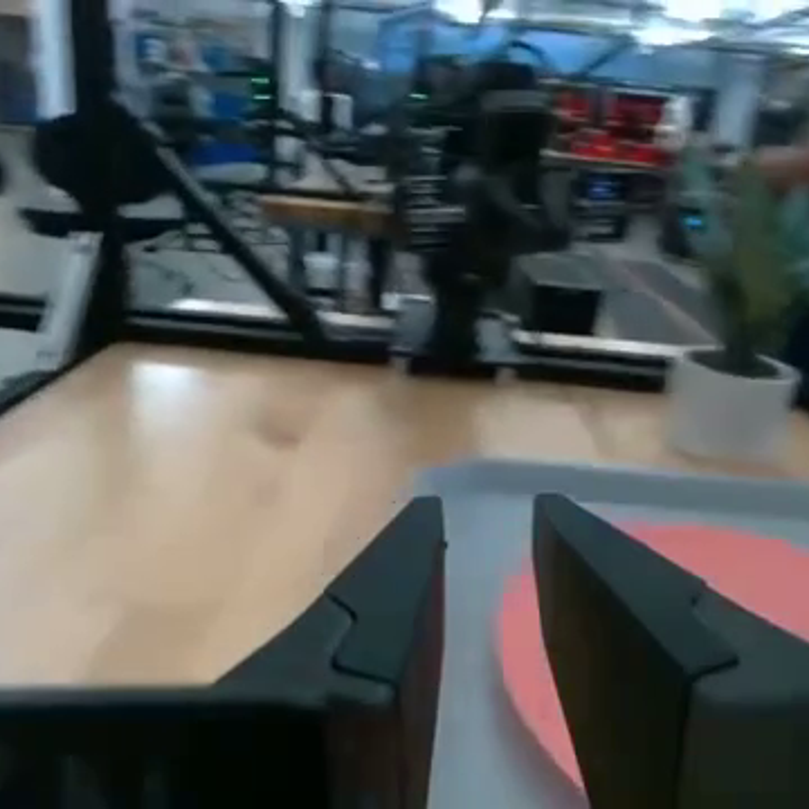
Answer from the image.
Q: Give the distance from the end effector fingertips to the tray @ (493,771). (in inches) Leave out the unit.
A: 8.6
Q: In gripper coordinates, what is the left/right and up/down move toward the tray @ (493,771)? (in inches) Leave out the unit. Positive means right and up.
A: (0.5, -7.1)
